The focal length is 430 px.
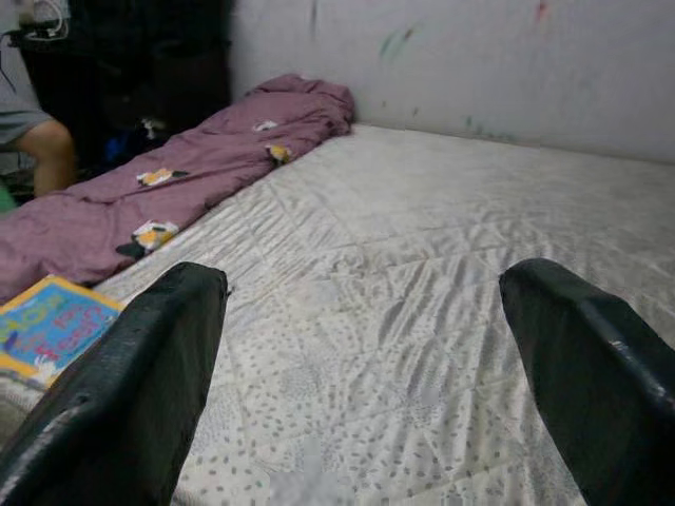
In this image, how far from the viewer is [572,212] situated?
937 millimetres

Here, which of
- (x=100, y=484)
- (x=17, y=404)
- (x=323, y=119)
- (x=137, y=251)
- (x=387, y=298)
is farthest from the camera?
(x=323, y=119)

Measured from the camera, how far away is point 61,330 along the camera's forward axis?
0.62 metres

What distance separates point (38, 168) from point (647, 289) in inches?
59.54

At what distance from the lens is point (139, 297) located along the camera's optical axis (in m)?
0.08

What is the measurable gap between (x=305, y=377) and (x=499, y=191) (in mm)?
710

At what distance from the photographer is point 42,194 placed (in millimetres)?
1294

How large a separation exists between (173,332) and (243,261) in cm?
72.2

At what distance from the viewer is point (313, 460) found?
1.491 feet

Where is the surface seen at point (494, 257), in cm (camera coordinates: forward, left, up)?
(78.5, -28.7, -1.7)

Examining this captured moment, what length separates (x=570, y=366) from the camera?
0.08 metres

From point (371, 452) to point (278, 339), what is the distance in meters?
0.21

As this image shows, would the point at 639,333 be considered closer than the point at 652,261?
Yes

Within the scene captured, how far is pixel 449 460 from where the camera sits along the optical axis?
1.488 feet

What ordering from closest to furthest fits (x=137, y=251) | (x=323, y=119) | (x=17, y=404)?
(x=17, y=404)
(x=137, y=251)
(x=323, y=119)

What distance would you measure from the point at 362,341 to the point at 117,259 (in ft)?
1.53

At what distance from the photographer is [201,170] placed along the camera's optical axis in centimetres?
108.6

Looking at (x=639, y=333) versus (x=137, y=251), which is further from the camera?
(x=137, y=251)

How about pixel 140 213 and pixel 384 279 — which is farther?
pixel 140 213

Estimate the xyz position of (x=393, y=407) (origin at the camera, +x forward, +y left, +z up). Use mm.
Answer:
(510, -68, -188)

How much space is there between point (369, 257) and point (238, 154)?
559mm

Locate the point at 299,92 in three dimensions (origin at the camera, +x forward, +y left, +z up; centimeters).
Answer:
(149.0, 13.0, 53.9)

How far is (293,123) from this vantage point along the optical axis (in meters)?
1.36
